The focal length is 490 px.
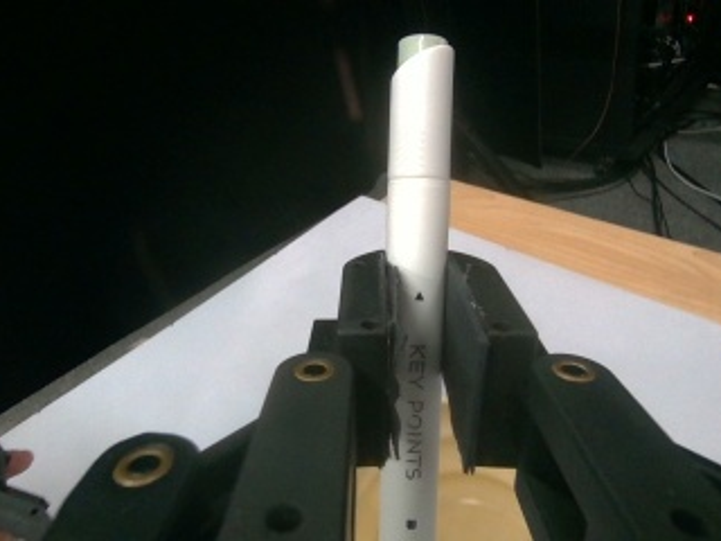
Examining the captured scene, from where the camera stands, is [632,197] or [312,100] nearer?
[312,100]

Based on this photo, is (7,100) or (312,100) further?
(312,100)

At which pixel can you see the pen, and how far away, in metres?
(417, 226), 0.083 metres

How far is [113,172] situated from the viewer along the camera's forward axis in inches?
33.95

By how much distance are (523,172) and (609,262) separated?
4.044 ft

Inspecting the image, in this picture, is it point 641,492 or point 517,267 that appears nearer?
point 641,492

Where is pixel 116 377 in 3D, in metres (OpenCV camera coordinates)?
(-0.210, 0.092, 0.422)

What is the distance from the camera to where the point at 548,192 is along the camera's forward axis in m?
1.519

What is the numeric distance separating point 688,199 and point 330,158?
1041mm

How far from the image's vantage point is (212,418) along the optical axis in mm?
363

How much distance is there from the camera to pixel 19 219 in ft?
2.545

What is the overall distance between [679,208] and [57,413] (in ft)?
5.060

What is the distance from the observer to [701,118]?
1.713 metres

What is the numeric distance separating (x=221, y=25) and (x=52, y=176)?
0.425m

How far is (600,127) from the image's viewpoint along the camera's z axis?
1428mm

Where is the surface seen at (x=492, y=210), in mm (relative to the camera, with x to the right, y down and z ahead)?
(140, -63, 519)

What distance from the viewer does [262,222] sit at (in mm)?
1121

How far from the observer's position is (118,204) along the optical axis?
88.0cm
